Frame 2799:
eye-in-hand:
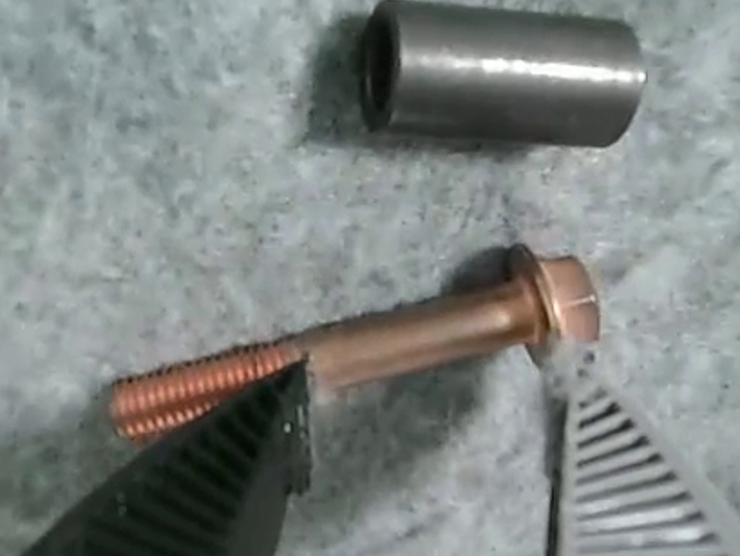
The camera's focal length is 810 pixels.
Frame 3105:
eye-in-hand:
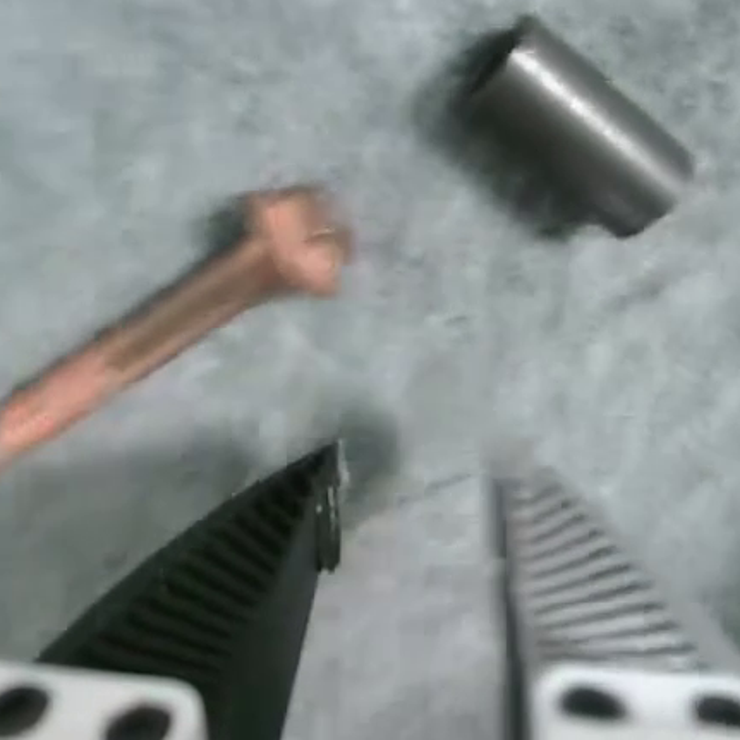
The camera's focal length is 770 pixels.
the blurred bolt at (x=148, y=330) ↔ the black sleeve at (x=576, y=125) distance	0.075 meters
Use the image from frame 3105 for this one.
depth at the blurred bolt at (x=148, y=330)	0.128 meters
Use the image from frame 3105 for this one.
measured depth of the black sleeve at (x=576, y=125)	0.114 meters
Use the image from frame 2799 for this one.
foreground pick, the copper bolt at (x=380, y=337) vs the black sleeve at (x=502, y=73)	the black sleeve
